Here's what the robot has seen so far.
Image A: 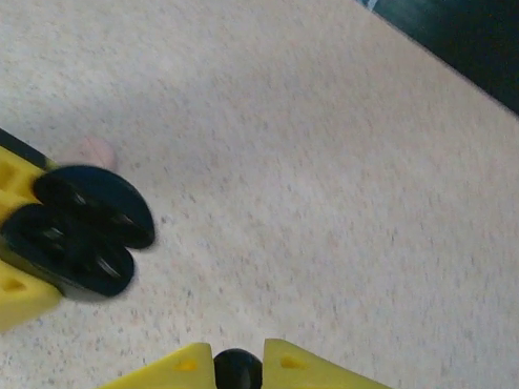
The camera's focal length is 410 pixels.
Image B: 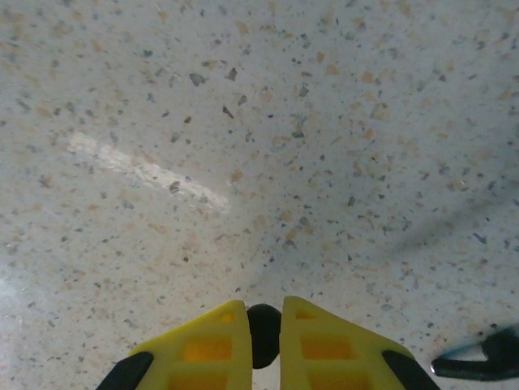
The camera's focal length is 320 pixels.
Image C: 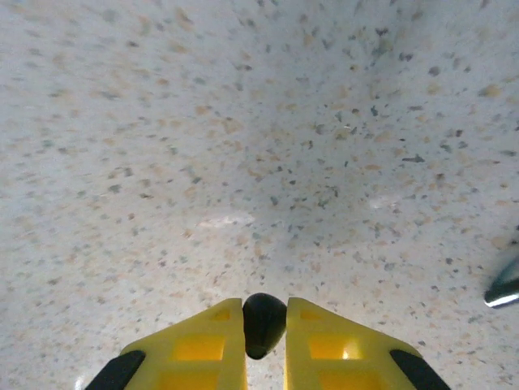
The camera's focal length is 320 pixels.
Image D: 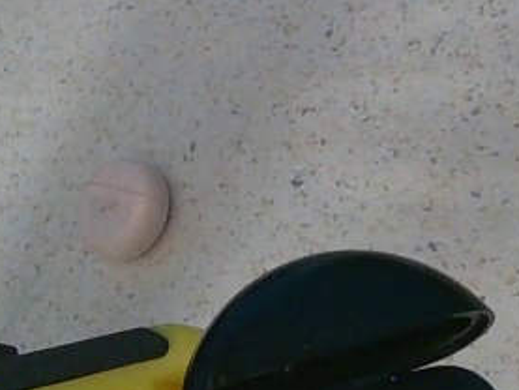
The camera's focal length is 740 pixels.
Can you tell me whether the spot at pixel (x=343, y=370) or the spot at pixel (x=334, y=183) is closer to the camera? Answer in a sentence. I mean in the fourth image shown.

In the depth comparison of the spot at pixel (x=343, y=370) and the spot at pixel (x=334, y=183), the closer one is the spot at pixel (x=343, y=370).

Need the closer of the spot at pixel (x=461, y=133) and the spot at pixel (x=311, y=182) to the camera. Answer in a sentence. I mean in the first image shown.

Depth-wise, of the spot at pixel (x=461, y=133) and the spot at pixel (x=311, y=182), the nearer is the spot at pixel (x=311, y=182).

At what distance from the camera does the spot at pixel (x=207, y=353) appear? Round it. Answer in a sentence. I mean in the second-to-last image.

Looking through the camera, the spot at pixel (x=207, y=353) is about 7 centimetres away.

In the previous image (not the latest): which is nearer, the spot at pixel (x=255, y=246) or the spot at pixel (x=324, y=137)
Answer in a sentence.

Looking at the spot at pixel (x=255, y=246) and the spot at pixel (x=324, y=137), what sits nearer the lens is the spot at pixel (x=324, y=137).

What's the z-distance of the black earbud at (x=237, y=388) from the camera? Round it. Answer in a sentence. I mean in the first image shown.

The z-distance from the camera to the black earbud at (x=237, y=388) is 8 centimetres.

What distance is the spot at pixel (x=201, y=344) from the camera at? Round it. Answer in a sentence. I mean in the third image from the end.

Measured from the camera, the spot at pixel (x=201, y=344) is 7 centimetres away.

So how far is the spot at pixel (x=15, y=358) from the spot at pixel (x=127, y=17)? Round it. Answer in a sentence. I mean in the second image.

A string stretched from the spot at pixel (x=15, y=358) to the spot at pixel (x=127, y=17) would measure 16 centimetres.

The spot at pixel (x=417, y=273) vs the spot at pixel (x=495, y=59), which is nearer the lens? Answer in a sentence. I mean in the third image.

Between the spot at pixel (x=417, y=273) and the spot at pixel (x=495, y=59), the one closer to the camera is the spot at pixel (x=495, y=59).

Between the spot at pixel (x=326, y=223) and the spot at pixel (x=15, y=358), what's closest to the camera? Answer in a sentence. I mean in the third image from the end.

When the spot at pixel (x=326, y=223) and the spot at pixel (x=15, y=358) are compared by distance to the camera, the closer is the spot at pixel (x=326, y=223).

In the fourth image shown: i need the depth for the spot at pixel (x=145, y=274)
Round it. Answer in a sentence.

The distance from the camera to the spot at pixel (x=145, y=274) is 36 centimetres.

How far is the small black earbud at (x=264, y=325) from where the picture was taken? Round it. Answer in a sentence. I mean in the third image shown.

The distance from the camera to the small black earbud at (x=264, y=325) is 9 centimetres.

